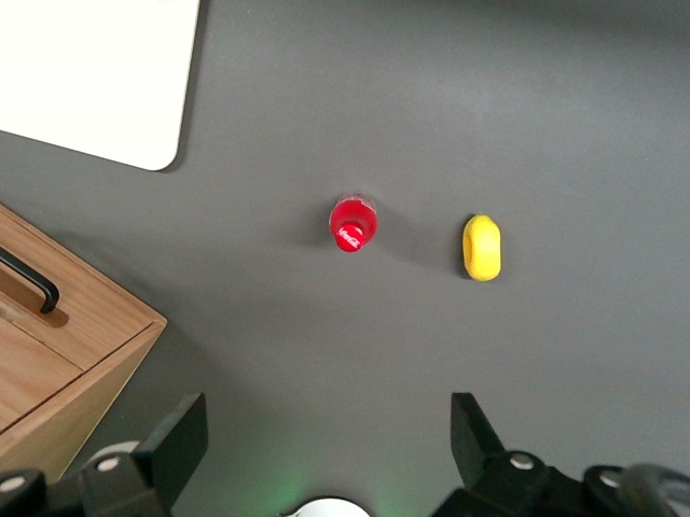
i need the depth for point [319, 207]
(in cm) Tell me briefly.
The depth of point [319, 207] is 55.0 cm.
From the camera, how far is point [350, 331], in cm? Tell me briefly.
The depth of point [350, 331] is 59.1 cm.
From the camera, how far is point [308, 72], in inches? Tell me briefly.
From where the picture was taken, point [308, 72] is about 20.1 in away.
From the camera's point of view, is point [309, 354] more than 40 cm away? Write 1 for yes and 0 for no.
1
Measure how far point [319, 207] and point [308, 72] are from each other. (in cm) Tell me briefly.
As the crow flies, point [319, 207] to point [308, 72] is 16.7 cm.
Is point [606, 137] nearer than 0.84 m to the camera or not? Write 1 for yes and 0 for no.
1
